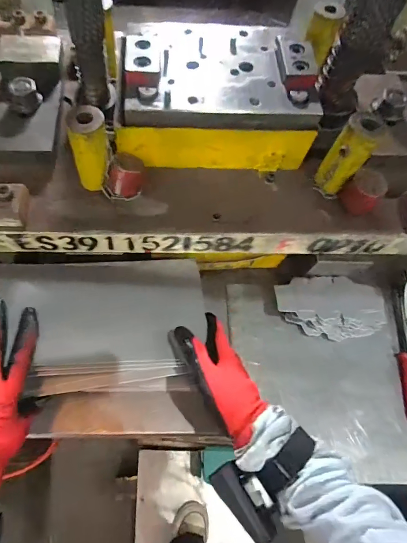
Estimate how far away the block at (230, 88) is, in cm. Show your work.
Endpoints: (118, 110), (320, 109)
Actual size ≈ 25.3 cm
Apparent size = √((320 - 118)² + (110 - 109)²) = 202 px
Focal length ≈ 370 px
Depth = focal length · actual size / apparent size = 370 · 25.3 / 202 = 46.3 cm
